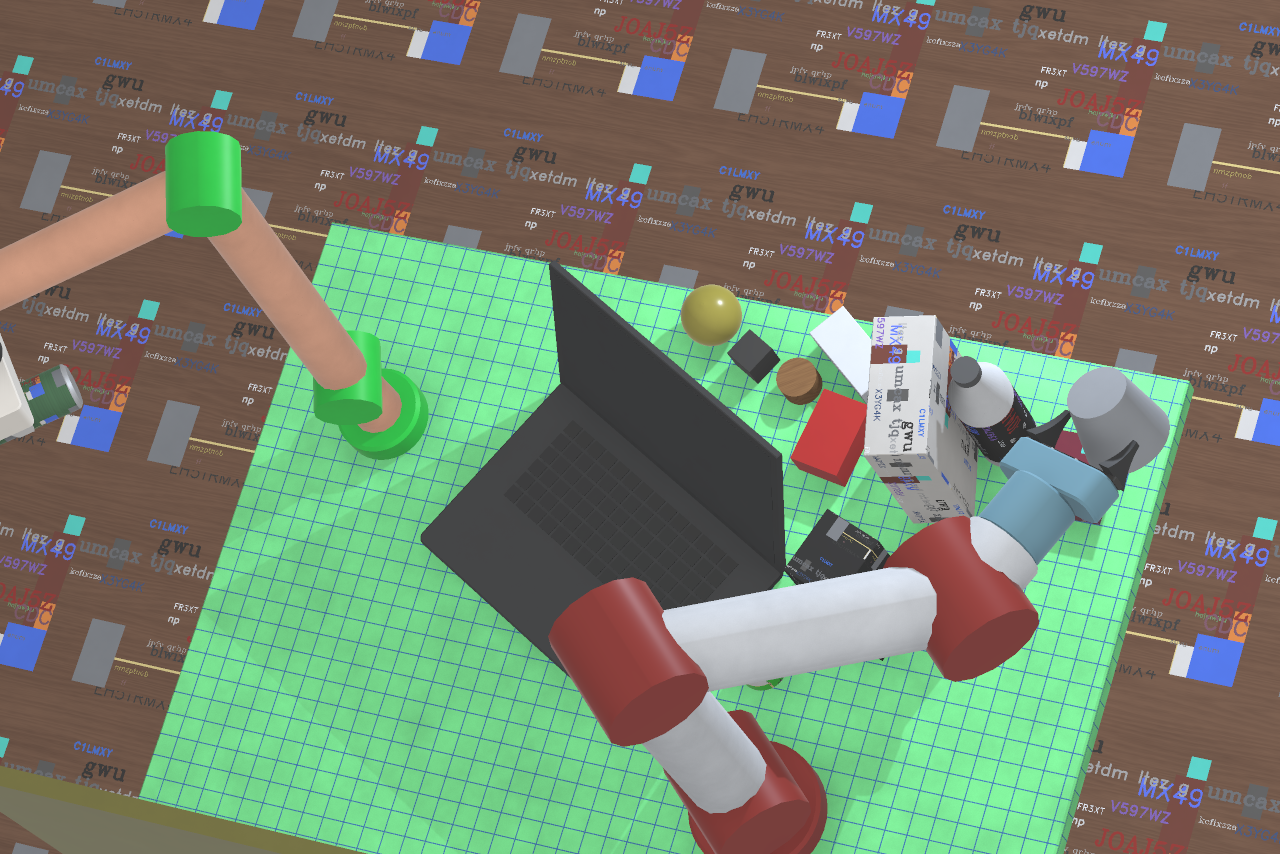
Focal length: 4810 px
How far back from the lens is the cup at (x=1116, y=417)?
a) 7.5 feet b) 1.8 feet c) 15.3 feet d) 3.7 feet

c

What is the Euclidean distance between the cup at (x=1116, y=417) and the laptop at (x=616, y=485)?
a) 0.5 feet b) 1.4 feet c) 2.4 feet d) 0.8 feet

c

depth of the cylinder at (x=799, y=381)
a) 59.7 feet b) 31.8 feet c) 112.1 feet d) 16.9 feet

d

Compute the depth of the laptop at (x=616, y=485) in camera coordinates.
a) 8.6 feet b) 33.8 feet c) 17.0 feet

c

